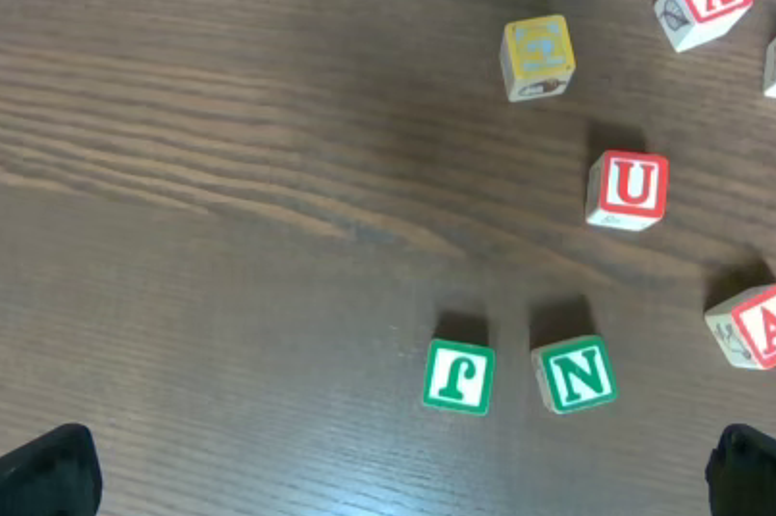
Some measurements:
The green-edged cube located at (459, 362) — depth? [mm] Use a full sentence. The green-edged cube located at (459, 362) is at a depth of 285 mm.
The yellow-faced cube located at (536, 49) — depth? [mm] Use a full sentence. The yellow-faced cube located at (536, 49) is at a depth of 307 mm.
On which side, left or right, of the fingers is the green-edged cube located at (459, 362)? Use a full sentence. With the gripper as reference, the green-edged cube located at (459, 362) sits to the right.
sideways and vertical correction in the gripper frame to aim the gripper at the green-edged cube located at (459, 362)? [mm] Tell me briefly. Move 29 mm right and 103 mm down.
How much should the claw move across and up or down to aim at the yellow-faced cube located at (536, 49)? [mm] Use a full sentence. The end effector points straight at the yellow-faced cube located at (536, 49) after shifting 69 mm right and 22 mm up.
